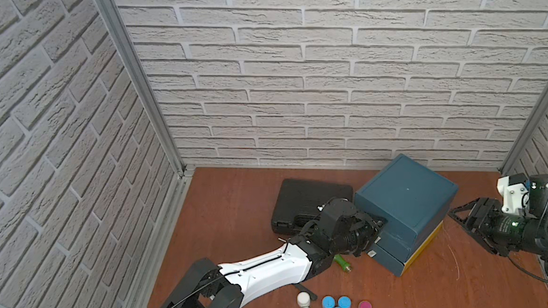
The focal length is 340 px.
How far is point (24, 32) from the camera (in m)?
0.612
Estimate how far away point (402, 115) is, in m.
1.103
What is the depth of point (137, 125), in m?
0.999
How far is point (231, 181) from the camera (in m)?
1.198
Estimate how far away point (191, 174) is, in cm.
123.7
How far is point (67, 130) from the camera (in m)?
0.716
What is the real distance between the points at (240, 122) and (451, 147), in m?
0.727
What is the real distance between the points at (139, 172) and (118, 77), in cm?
26.4
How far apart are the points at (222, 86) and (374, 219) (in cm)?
61.0
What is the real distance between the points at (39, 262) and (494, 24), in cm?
116.3
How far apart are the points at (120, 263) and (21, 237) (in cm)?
32.5
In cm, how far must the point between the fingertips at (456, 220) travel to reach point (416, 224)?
12.4
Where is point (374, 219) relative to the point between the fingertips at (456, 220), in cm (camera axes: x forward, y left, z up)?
13.2, 14.7, -0.4
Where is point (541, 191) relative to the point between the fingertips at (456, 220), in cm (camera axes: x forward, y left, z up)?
-18.6, -5.4, 5.3
